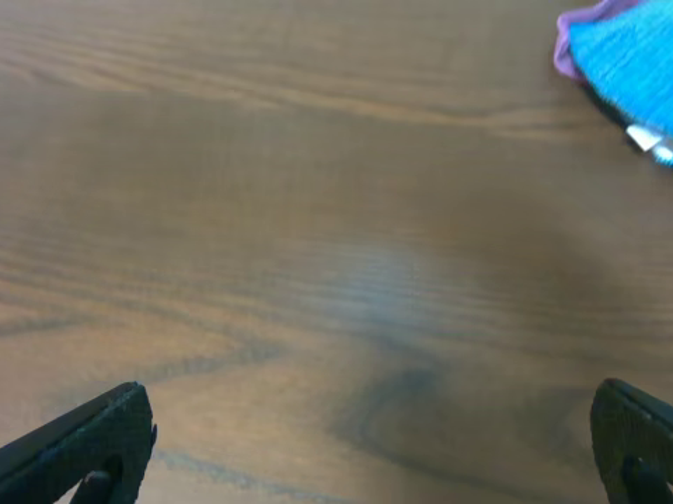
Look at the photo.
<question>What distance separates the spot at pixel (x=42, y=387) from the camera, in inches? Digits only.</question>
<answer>9.2</answer>
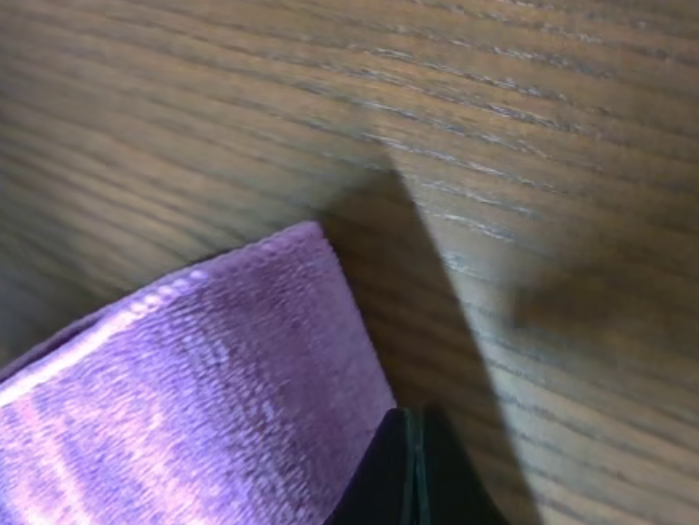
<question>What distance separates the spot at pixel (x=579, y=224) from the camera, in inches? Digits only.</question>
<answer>4.1</answer>
